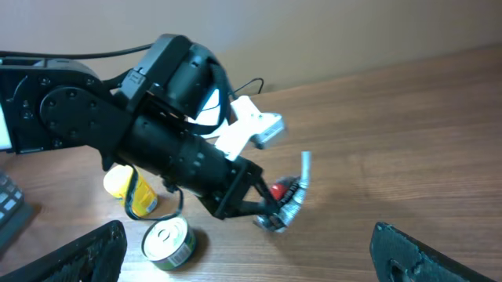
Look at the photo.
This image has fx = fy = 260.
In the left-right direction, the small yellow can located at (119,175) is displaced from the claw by 8.7 inches left.
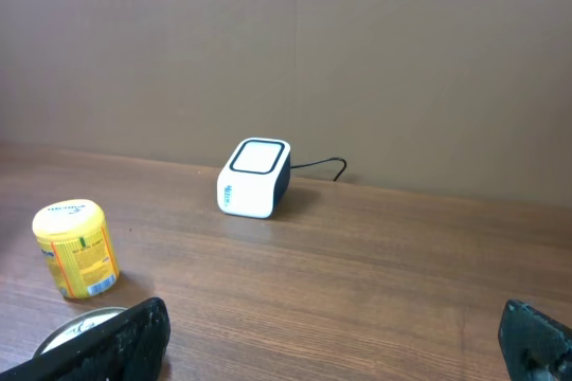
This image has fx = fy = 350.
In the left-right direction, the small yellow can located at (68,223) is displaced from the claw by 10.1 inches left.
